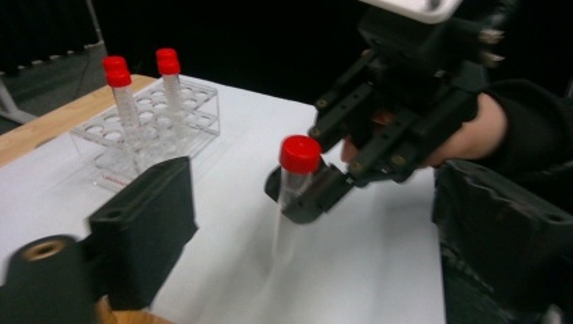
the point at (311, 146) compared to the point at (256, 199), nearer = the point at (311, 146)
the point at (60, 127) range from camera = 0.45 m
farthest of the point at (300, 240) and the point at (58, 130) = the point at (58, 130)
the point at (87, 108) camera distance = 0.50 m
